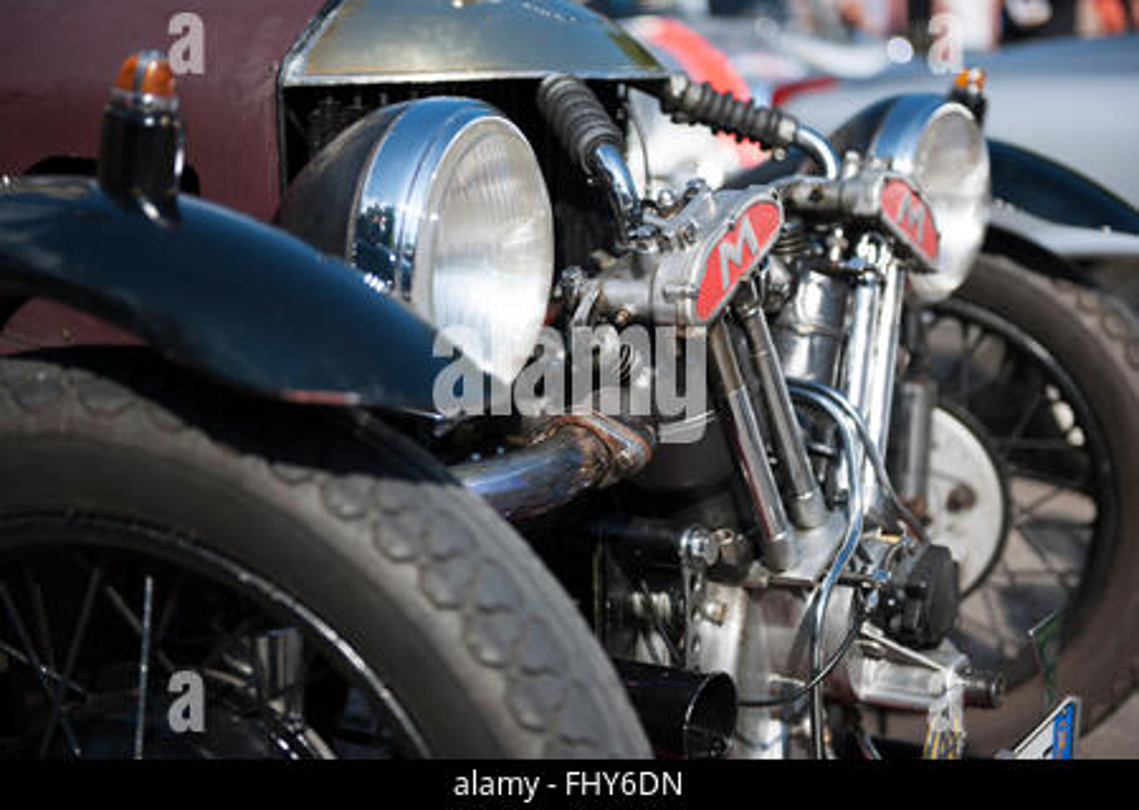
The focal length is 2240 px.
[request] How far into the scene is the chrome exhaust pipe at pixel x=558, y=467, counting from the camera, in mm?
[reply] Its depth is about 1612 millimeters.
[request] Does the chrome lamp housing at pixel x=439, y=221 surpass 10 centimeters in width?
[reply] yes
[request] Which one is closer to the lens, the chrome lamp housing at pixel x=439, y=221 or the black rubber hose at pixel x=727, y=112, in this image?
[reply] That's the chrome lamp housing.
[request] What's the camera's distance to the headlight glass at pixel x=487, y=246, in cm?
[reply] Approximately 161.8 centimeters.
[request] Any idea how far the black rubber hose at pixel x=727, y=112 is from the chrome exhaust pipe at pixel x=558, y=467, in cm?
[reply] Straight line: 51.1 centimeters.
